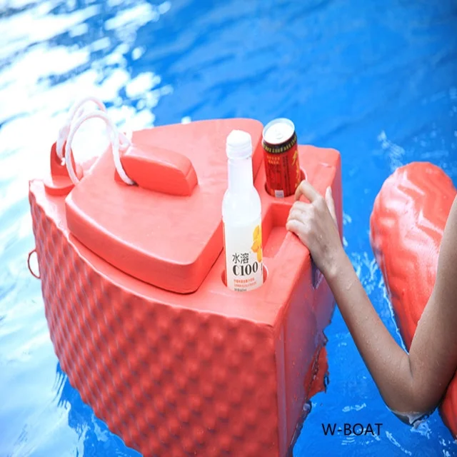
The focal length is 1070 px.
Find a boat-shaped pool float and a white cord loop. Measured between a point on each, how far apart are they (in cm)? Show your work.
Boat-shaped pool float: at (178, 293), depth: about 154.4 cm
White cord loop: at (115, 144), depth: about 167.2 cm
Gap in the image plane: about 24.6 cm
Depth gap = 167.2 - 154.4 = 12.8 cm
Total distance = sqrt(gap in the image plane^2 + depth gap^2) = sqrt(24.6^2 + 12.8^2) = 27.7 cm
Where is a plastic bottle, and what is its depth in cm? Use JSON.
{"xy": [242, 217], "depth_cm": 147.2}
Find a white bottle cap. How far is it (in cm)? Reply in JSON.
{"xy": [238, 144], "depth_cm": 140.6}
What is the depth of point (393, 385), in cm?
151.4
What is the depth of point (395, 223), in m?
1.774
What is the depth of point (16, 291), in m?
2.136
